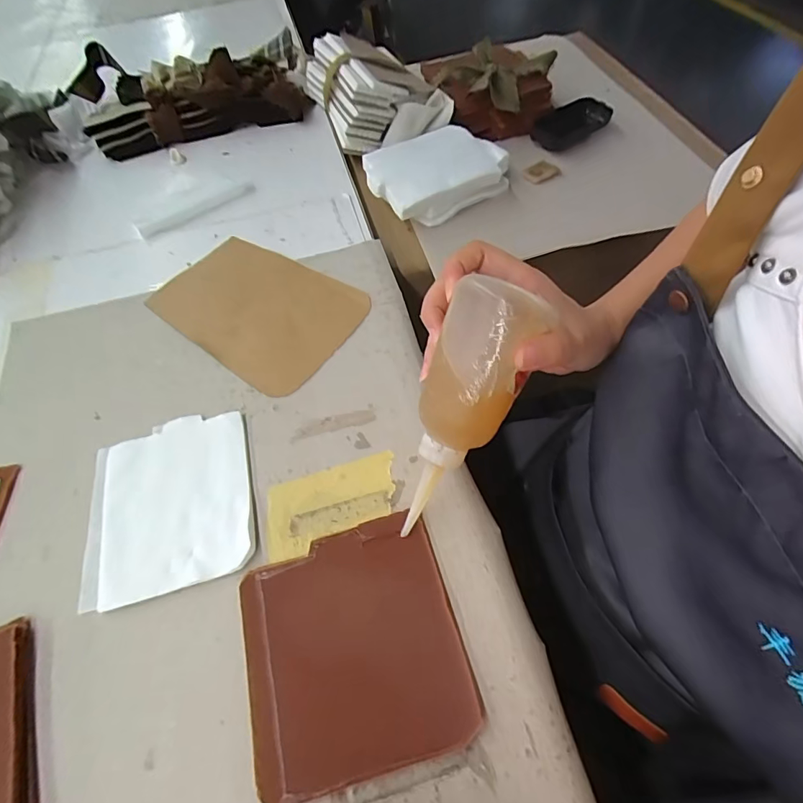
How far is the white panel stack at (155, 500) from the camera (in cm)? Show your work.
Endpoints: (239, 412), (79, 613)
True size ≈ 19.1 cm
Apparent size = √((239 − 79)² + (613 − 412)²) = 257 px
Focal length ≈ 460 px
Distance from the camera = focal length × true size ÷ apparent size = 460 × 19.1 ÷ 257 = 34.2 cm
